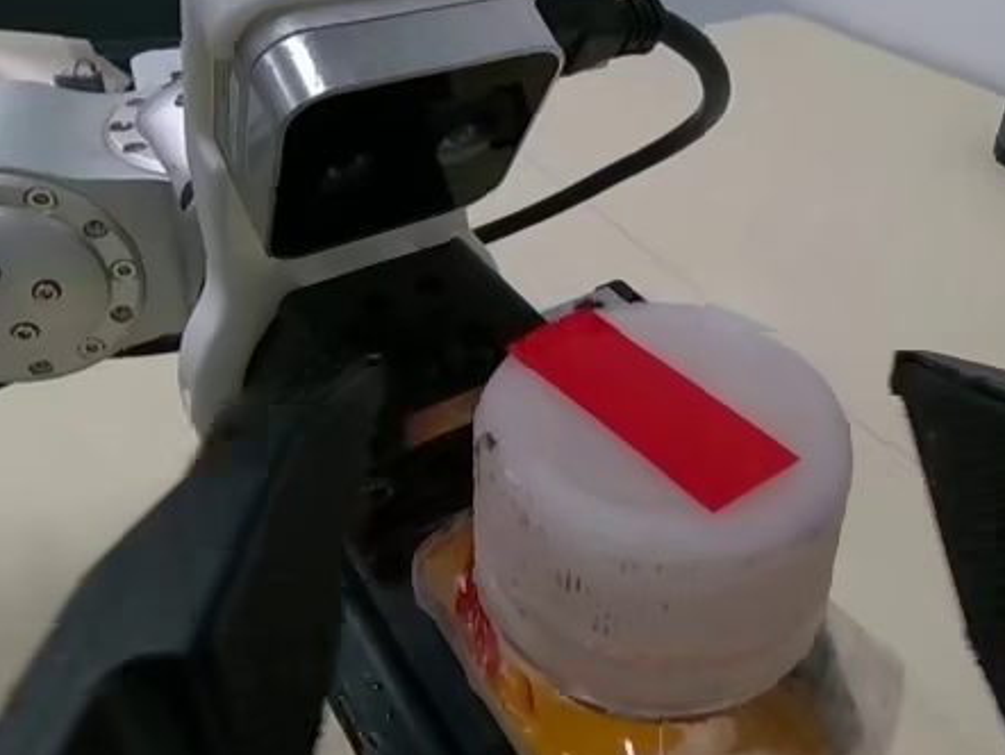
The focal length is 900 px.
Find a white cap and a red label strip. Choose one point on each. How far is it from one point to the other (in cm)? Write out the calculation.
White cap: at (658, 603), depth ~ 8.7 cm
Red label strip: at (683, 430), depth ~ 9.7 cm
Gap in the image plane ~ 1.6 cm
Depth gap = 9.7 - 8.7 = 1.0 cm
Straight-line distance = sqrt(gap in the image plane**2 + depth gap**2) = sqrt(1.6**2 + 1.0**2) = 1.9 cm
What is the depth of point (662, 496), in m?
0.089
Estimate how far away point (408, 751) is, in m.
0.102
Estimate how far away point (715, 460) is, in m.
0.093
